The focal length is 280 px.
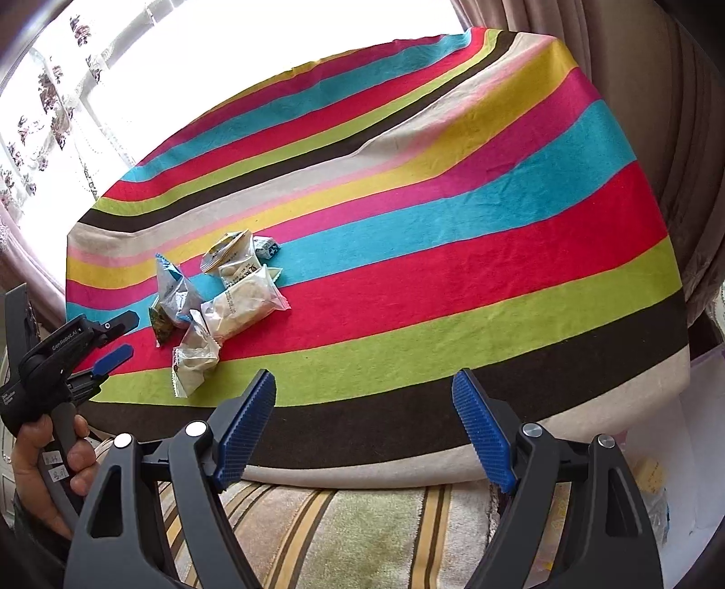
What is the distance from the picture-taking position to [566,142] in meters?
0.18

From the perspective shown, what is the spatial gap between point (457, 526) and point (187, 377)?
226 mm

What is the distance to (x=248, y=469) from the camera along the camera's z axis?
0.16 metres

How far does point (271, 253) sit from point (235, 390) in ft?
0.48

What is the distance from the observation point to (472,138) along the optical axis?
0.820 feet

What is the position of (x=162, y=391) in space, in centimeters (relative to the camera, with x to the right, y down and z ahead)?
(-20.8, 9.3, 22.3)

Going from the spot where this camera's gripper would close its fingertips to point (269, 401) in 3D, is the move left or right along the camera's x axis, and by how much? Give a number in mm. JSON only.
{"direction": "left", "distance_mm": 40}

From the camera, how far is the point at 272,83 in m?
0.42

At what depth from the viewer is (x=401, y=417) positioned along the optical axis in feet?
0.51

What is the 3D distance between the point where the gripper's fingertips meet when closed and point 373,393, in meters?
0.05

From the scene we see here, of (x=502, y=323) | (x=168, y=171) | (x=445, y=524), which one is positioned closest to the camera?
(x=445, y=524)

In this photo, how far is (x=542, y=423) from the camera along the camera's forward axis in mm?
125

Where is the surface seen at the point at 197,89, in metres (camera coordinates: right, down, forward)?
(-0.400, -0.510, 0.431)

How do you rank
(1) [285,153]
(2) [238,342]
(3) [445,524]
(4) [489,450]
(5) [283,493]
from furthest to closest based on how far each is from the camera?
(1) [285,153], (2) [238,342], (5) [283,493], (3) [445,524], (4) [489,450]

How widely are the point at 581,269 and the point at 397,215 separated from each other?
17.7 cm

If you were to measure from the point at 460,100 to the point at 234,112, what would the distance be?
458 millimetres

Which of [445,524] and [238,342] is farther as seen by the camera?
[238,342]

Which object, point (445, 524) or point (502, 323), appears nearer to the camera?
point (445, 524)

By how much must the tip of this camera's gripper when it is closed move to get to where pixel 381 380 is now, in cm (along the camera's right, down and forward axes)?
(1.0, 1.4, 4.5)

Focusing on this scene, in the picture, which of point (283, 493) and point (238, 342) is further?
point (238, 342)

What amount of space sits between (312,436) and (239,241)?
0.21 metres

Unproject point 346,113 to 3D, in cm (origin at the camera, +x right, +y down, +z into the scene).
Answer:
(-3.0, -32.8, 40.6)

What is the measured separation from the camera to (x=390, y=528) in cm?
10.9

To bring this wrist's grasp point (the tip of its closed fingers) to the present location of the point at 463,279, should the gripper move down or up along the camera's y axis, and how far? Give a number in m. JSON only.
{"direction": "up", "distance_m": 0.053}

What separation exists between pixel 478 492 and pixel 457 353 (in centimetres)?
9.1

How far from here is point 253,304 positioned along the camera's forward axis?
0.22 meters

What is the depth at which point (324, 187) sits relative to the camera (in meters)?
0.34
